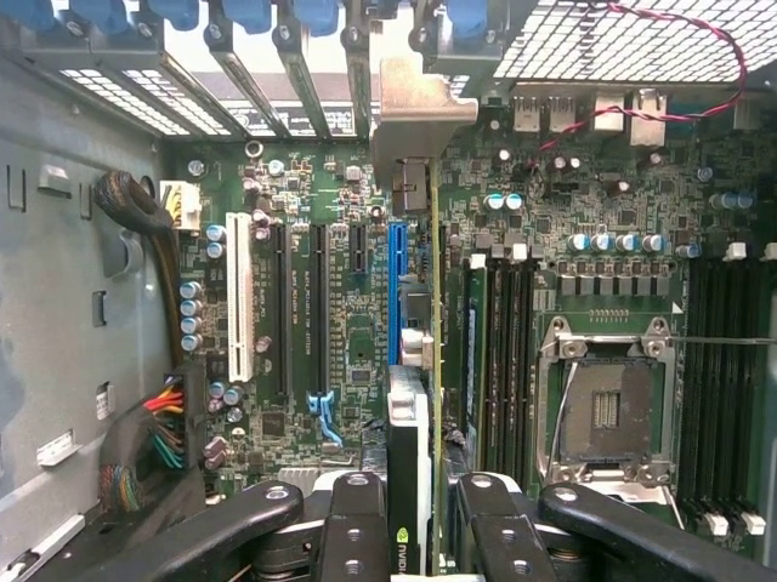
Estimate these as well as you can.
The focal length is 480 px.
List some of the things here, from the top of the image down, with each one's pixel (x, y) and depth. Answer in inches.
- black power cable bundle: [118, 194]; 7.4 in
- white pci slot: [238, 226]; 9.5 in
- blue pcie slot: [397, 240]; 9.8 in
- green computer motherboard: [548, 258]; 10.1 in
- black power cable bundle: [128, 438]; 7.7 in
- multicolored wire bundle: [166, 440]; 8.8 in
- multicolored wire bundle: [119, 484]; 7.4 in

